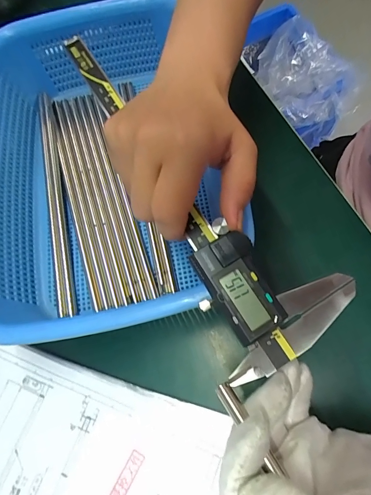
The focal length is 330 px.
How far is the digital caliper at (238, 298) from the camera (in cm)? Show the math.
Opposite edges: (77, 37), (245, 385)
Real size ≈ 24.9 cm
Size in pixels = √((245 - 77)² + (385 - 37)²) = 386 px
Depth = focal length · real size / size in pixels = 330 · 24.9 / 386 = 21.3 cm
